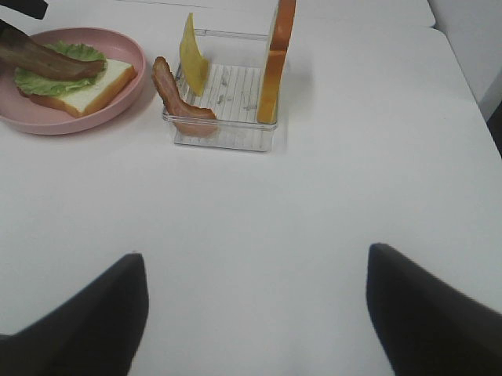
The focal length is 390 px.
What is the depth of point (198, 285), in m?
0.359
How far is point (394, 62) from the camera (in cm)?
60.0
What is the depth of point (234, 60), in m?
0.579
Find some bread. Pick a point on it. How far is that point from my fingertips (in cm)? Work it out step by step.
Where the fingertips would meet: pixel (252, 275), depth ≈ 12.0 cm
Bread: pixel (86, 101), depth ≈ 48.0 cm
Forward = object depth - fingertip depth = 48.0 - 12.0 = 36.0 cm
Right of the fingertips ≈ -20.1 cm
Down from the fingertips ≈ -11.9 cm
Straight-line distance = sqrt(forward^2 + right^2 + down^2) = sqrt(36.0^2 + (-20.1)^2 + (-11.9)^2) = 42.9 cm
